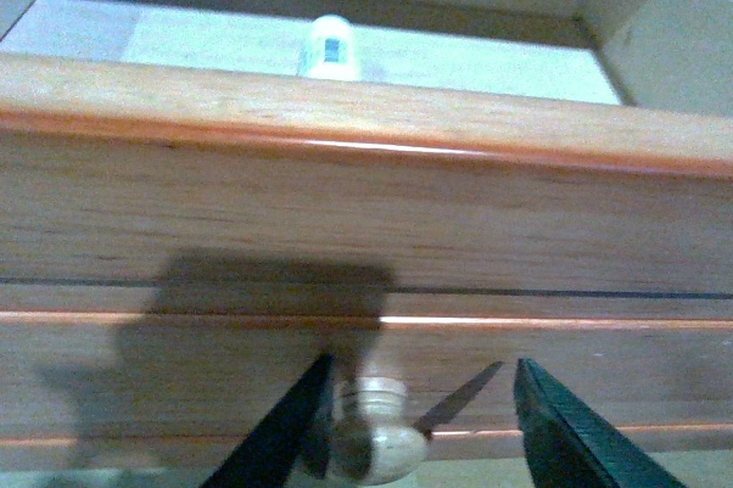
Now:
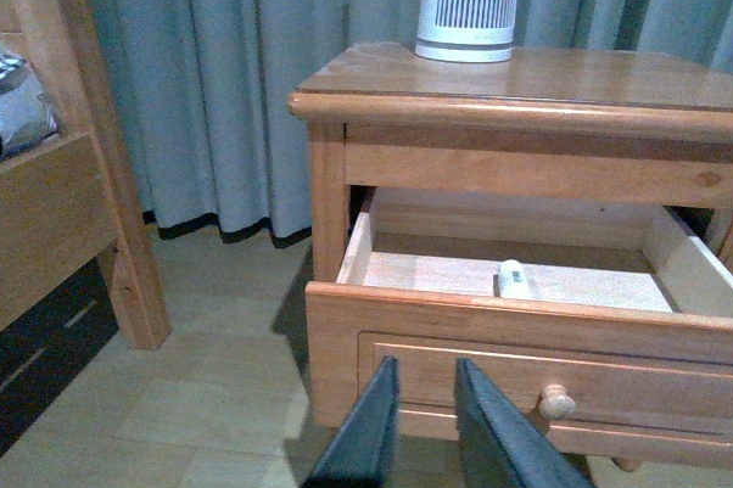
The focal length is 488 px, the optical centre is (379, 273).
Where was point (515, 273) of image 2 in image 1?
[332, 43]
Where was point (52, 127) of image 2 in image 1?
out of view
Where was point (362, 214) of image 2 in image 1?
out of view
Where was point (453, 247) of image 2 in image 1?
out of view
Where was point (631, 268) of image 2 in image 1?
[562, 44]
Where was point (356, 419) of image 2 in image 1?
on the gripper
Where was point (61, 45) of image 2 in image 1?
out of view
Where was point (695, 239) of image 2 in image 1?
out of view
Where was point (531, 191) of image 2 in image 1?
out of view
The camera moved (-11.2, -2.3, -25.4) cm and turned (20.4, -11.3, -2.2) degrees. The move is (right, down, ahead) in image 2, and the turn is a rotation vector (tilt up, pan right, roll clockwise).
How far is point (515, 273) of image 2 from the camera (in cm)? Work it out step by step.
Same point in image 1: (332, 43)
Lens distortion: small
Without the rotation = (332, 43) rotated by (-20.4, 11.3, 2.2) degrees = (434, 232)
Parallax in x = 434 - 515 = -81 px
Pixels from centre = 434 - 379 = 55 px
Depth = (focal length × move right - pixels from centre × move ahead) / parallax = (488 × (-11.2) - 55 × (-25.4)) / (-81) = (-5465.6 - (-1397)) / (-81) = -4068.6 / (-81) = 50.2 cm
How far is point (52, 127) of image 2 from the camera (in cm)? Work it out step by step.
Same point in image 1: out of view, so can't triangulate
Depth by eye ≈ 62.5 cm
